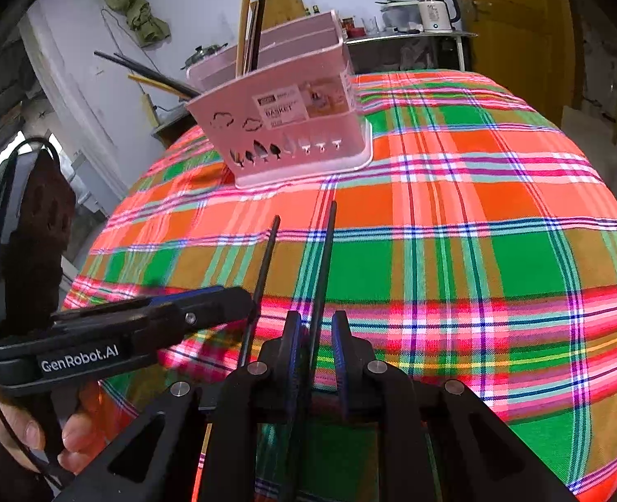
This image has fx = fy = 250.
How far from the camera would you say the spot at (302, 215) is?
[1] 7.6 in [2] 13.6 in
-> [1]
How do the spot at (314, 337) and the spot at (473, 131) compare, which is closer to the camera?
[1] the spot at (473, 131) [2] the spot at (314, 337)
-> [2]
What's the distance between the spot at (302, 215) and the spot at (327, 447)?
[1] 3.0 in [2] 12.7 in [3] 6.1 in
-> [3]
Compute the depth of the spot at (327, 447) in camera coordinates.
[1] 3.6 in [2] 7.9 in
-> [1]
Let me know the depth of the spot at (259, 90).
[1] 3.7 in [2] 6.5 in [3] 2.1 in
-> [2]
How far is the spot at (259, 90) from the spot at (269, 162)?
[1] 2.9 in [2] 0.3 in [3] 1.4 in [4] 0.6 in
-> [1]
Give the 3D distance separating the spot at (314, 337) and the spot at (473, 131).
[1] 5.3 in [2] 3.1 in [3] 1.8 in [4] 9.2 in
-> [4]
